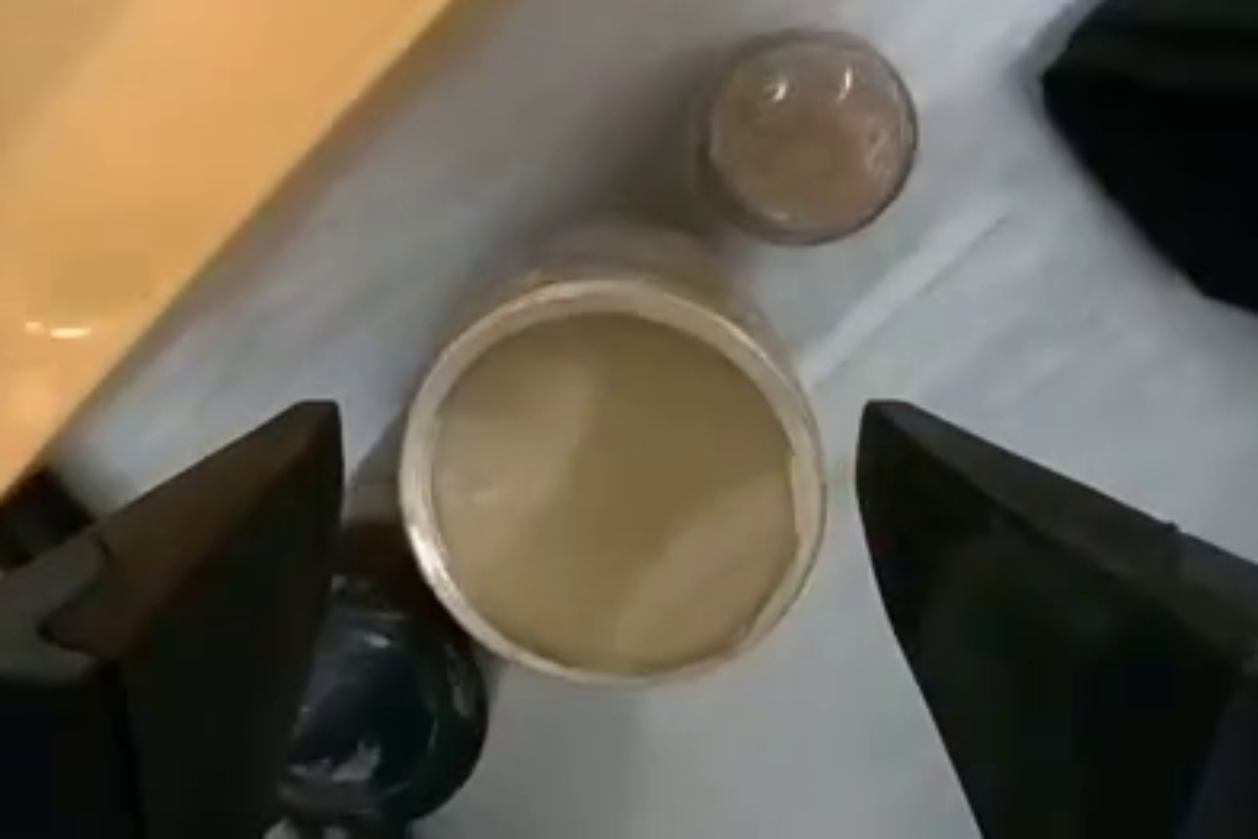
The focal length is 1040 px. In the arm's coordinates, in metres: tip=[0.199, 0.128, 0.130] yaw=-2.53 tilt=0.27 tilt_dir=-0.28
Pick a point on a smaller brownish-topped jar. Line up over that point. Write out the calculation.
Smaller brownish-topped jar: at (806, 135)
Going straight down, the gripper lands at: (634, 379)
Gap right in the picture ≈ 0.027 m
Gap up in the picture ≈ 0.033 m
Picture right, in the arm's axes = (cos(yaw), sin(yaw)) = (cos(-2.53), sin(-2.53)) = (-0.819, -0.574)
Picture up, in the arm's axes = (-sin(yaw), cos(yaw)) = (0.574, -0.819)
Move = gap right · picture right + gap up · picture up = 0.027 · (-0.819, -0.574) + 0.033 · (0.574, -0.819) = (-0.003, -0.043) m
Target = tip + move = (0.199, 0.128) + (-0.003, -0.043) = (0.196, 0.085) m
Distance to move = √((-0.003)² + (-0.043)²) = 0.043 m
Lined up before moving (within 0.02 m)? 0.043 ≥ 0.02, so no
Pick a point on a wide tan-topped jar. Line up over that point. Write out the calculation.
Wide tan-topped jar: at (614, 486)
Going straight down, the gripper lands at: (634, 379)
Gap right in the picture ≈ -0.002 m
Gap up in the picture ≈ -0.015 m
Picture right, in the arm's axes = (cos(yaw), sin(yaw)) = (cos(-2.53), sin(-2.53)) = (-0.819, -0.574)
Picture up, in the arm's axes = (-sin(yaw), cos(yaw)) = (0.574, -0.819)
Move = gap right · picture right + gap up · picture up = -0.002 · (-0.819, -0.574) + (-0.015) · (0.574, -0.819) = (-0.007, 0.013) m
Target = tip + move = (0.199, 0.128) + (-0.007, 0.013) = (0.192, 0.141) m
Distance to move = √((-0.007)² + 0.013²) = 0.015 m
Lined up before moving (within 0.02 m)? 0.015 < 0.02, so yes
